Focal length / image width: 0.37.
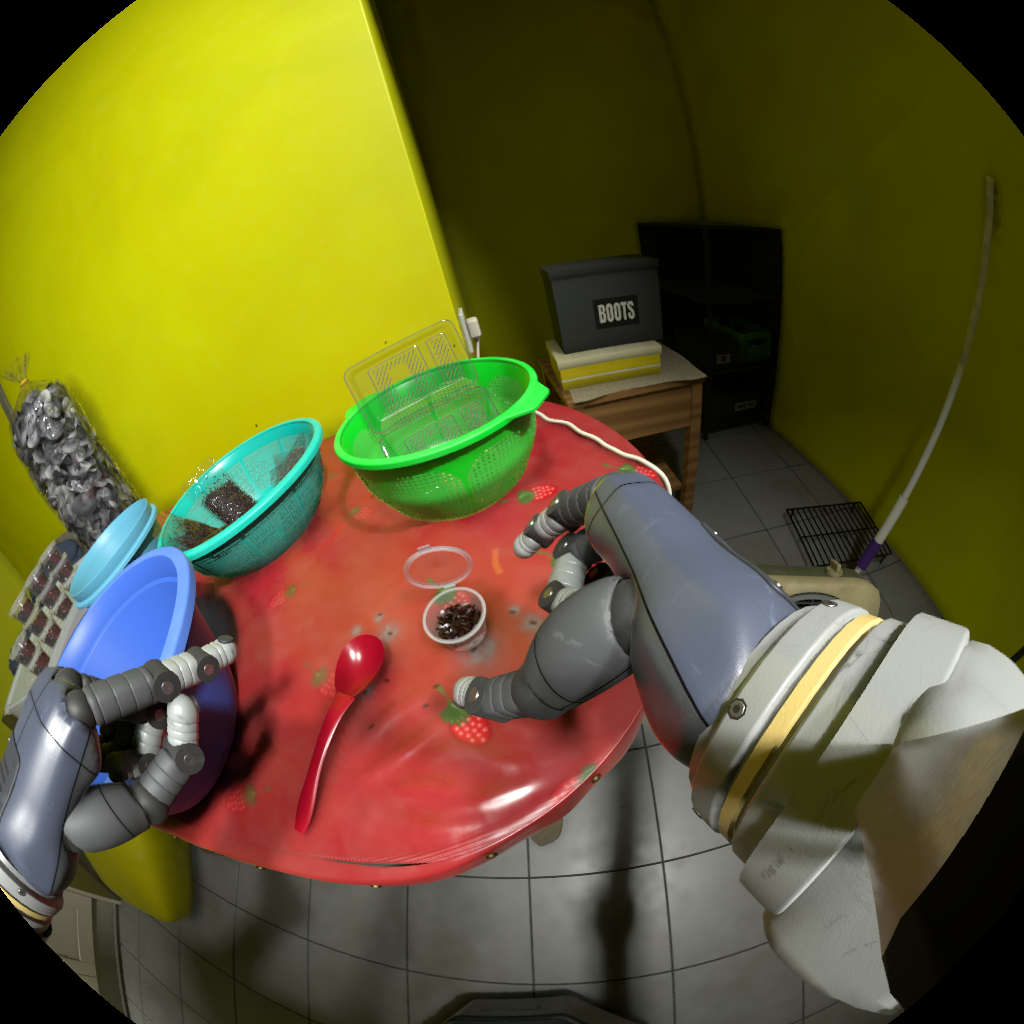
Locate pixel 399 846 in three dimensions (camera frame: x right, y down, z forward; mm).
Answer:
(-74, 219, 175)

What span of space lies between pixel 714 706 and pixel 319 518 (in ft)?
1.667

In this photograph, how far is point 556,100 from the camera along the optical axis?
37.64 inches

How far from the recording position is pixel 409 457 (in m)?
0.292

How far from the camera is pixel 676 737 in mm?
67

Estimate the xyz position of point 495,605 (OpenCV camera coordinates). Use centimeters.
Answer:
(-1.4, 7.8, 31.2)

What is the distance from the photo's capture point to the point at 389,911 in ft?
1.721

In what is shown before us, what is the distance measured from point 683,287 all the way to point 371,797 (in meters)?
1.869

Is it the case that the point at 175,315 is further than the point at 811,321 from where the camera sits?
No

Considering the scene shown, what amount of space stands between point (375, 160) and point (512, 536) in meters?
0.599

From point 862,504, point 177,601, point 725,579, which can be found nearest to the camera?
point 725,579

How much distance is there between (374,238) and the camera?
47.0 cm

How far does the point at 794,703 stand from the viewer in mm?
45

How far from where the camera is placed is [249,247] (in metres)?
0.423

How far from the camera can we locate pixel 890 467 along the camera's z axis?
0.848m

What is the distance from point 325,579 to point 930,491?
1.553 metres

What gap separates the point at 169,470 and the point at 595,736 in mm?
996

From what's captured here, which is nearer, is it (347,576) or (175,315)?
(347,576)

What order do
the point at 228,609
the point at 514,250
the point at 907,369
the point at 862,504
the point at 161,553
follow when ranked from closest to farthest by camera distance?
the point at 161,553
the point at 228,609
the point at 907,369
the point at 862,504
the point at 514,250

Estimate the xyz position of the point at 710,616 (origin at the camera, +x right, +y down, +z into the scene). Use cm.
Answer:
(4.1, 2.2, 7.0)

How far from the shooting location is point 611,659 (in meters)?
0.093

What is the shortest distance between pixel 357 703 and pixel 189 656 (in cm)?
16.7

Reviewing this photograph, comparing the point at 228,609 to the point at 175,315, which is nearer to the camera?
the point at 228,609
